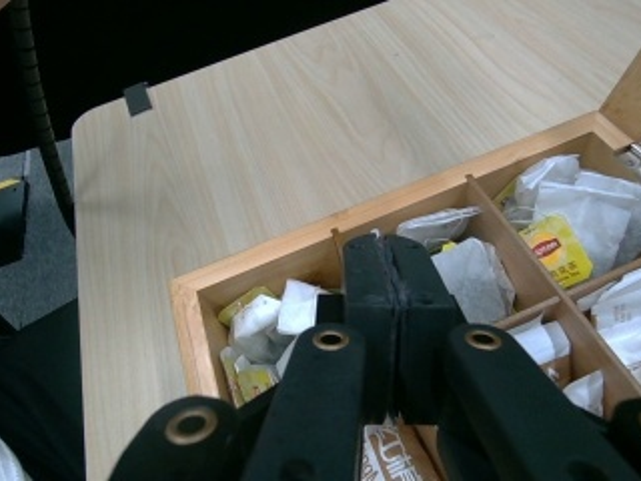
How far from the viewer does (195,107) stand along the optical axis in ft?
1.301

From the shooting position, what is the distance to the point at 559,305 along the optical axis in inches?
6.53

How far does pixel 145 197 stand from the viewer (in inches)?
13.50

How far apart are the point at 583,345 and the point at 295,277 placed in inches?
4.94

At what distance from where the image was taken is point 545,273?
6.69 inches

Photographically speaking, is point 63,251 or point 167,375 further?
point 63,251

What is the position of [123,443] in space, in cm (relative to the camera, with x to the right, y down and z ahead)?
(-10.7, 11.0, 24.0)

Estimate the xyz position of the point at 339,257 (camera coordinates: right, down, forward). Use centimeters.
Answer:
(0.9, 0.8, 20.7)

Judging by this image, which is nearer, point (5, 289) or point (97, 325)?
point (97, 325)

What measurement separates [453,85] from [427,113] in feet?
0.131

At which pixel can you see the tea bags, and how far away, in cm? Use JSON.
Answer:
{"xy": [467, 275], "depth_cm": 18.4}

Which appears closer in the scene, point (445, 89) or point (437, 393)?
point (437, 393)

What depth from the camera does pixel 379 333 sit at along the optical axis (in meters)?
0.079

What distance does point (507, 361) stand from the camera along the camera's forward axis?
6.4 cm

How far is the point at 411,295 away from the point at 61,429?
0.310 metres

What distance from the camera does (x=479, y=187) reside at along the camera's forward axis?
0.200 meters

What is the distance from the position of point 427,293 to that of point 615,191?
0.157 meters

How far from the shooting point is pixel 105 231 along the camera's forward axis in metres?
0.330
